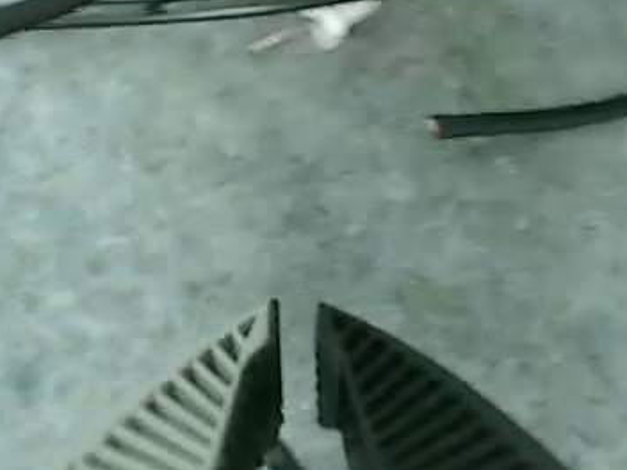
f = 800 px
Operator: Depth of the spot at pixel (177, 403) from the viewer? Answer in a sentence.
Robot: The image puts the spot at pixel (177, 403) at a depth of 10.1 cm.
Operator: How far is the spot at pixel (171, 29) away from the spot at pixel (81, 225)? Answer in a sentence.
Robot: The distance of the spot at pixel (171, 29) from the spot at pixel (81, 225) is about 4.6 cm.
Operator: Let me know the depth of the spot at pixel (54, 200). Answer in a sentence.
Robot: The distance from the camera to the spot at pixel (54, 200) comes out to 17.1 cm.
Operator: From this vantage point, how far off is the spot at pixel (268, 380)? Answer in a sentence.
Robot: The spot at pixel (268, 380) lies at roughly 11.9 cm from the camera.
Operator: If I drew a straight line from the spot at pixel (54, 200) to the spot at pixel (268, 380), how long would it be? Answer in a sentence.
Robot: Taking depth into account, the spot at pixel (54, 200) and the spot at pixel (268, 380) are 7.5 cm apart.
